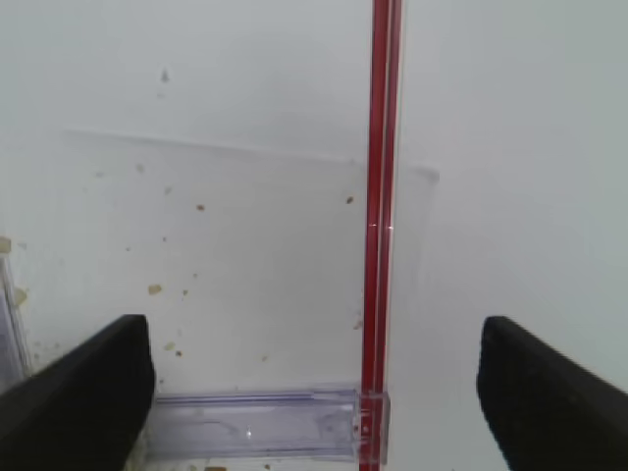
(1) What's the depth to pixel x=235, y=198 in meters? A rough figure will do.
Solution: Depth: 0.20 m.
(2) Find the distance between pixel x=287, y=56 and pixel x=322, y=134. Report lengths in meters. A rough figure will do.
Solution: roughly 0.03 m
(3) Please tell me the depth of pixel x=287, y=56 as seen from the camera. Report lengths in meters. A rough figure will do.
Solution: About 0.18 m from the camera.
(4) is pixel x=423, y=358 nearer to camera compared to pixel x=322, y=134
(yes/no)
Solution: no
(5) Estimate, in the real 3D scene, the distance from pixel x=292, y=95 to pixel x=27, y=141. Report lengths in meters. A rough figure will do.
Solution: About 0.11 m apart.
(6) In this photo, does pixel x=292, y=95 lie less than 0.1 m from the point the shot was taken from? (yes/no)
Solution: no
